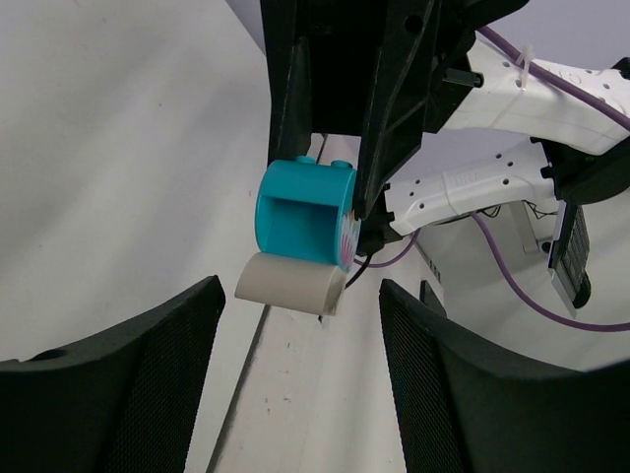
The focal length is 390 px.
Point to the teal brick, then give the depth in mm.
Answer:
[300,222], 143 mm

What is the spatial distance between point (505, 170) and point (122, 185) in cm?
41.9

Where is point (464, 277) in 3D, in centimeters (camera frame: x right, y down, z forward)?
(47.0, 12.0, 120.0)

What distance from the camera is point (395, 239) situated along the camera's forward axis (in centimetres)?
54.0

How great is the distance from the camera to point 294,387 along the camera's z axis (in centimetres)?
49.5

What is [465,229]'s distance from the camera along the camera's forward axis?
1047 millimetres

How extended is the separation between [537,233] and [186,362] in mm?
924

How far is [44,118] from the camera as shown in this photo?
13.17 inches

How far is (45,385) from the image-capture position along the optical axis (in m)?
0.054

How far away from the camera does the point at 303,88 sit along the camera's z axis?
0.603 ft

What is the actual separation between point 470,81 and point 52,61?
370 mm

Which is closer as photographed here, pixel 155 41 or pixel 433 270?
pixel 155 41

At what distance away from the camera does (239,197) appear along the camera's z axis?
0.515 meters

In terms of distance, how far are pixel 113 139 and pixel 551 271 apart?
68.5 centimetres

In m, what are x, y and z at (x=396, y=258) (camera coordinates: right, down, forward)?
(0.185, 0.044, 0.863)

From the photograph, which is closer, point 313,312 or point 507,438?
point 507,438

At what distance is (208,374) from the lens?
399 millimetres

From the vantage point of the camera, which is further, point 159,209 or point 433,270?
point 433,270
